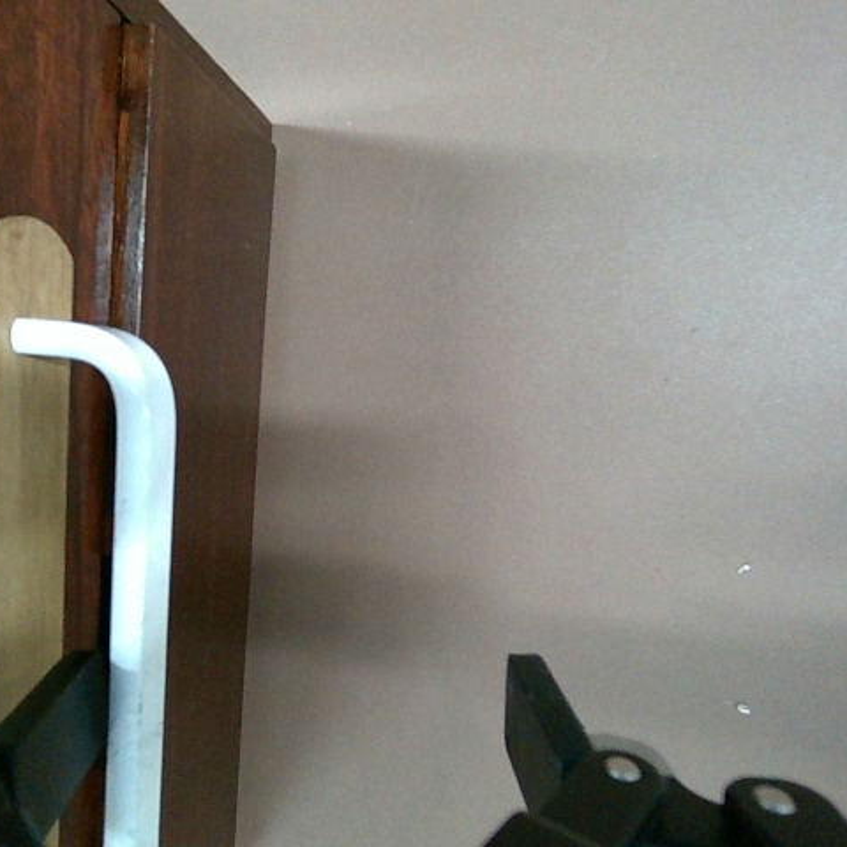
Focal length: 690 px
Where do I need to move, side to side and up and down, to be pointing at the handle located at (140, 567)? Left by 3.2 cm and up by 3.7 cm
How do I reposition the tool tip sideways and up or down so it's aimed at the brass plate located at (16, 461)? Left by 5.9 cm and up by 5.8 cm
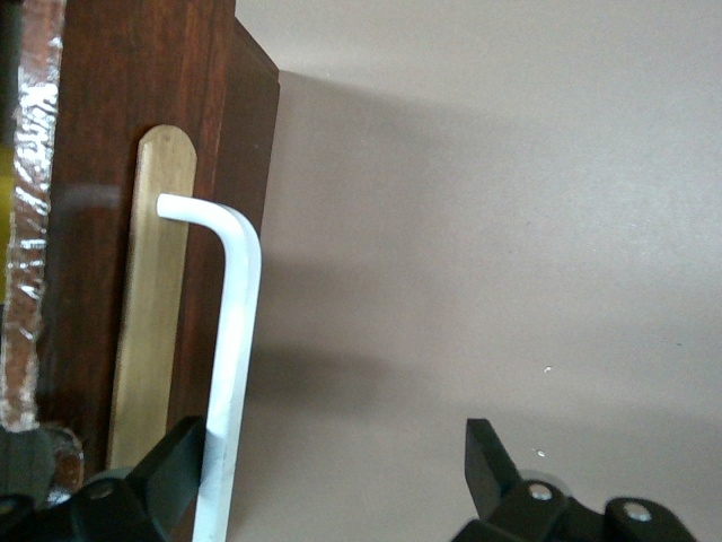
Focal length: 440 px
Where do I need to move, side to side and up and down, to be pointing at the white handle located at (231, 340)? Left by 3.1 cm and up by 4.4 cm
